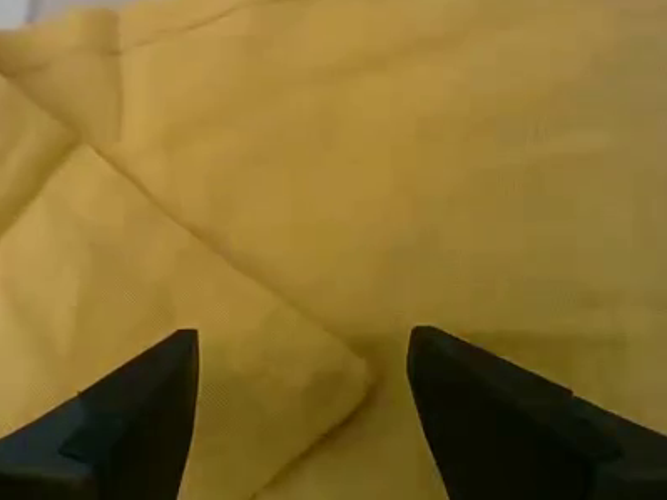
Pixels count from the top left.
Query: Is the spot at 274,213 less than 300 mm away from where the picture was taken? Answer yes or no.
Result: Yes
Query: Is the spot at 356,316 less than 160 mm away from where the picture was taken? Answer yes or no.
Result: Yes
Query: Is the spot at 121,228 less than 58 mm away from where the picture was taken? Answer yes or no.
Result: No
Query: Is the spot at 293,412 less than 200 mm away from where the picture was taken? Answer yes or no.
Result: Yes
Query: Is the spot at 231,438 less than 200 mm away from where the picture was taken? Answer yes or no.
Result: Yes
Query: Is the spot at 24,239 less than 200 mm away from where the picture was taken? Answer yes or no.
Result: Yes
